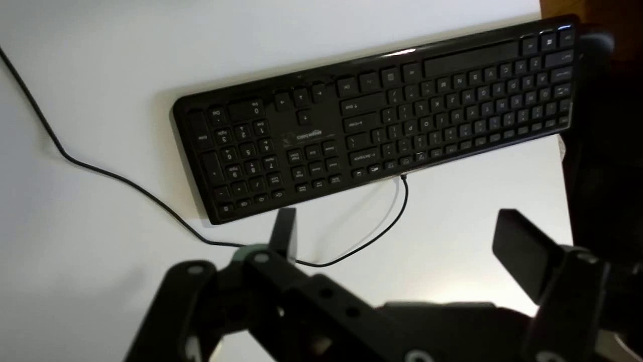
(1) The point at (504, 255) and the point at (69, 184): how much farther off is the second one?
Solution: 21.0 cm.
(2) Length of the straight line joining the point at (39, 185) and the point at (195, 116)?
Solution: 16.7 cm.
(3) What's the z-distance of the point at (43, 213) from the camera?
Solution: 36.9 cm.
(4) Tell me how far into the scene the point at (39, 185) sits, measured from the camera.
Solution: 35.7 cm.
